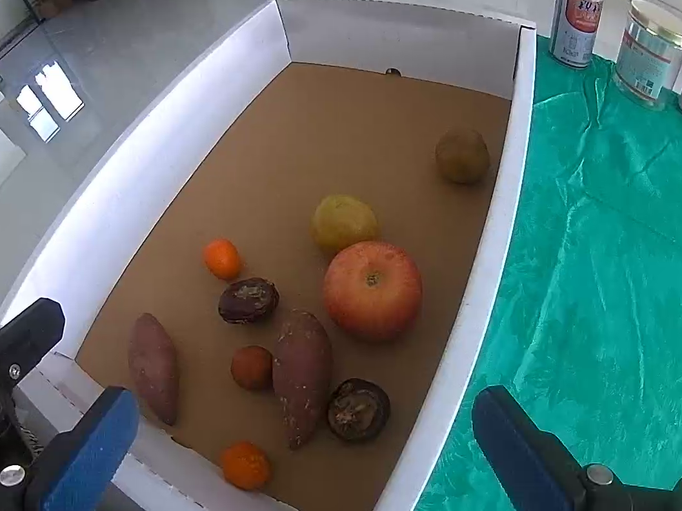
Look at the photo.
[request] I'm about to grab the dark wrinkled dried fruit at (248, 300). How wide is it (inches)? Leave out the unit.
[reply] 1.8
[request] What's the distance from my viewpoint to the dark wrinkled dried fruit at (248, 300) (inches)? Leave out the unit.
[reply] 11.2
[request] If I'm looking through this camera, how far away is the yellow fruit at (341, 222) (inches)? Leave out the unit.
[reply] 11.4
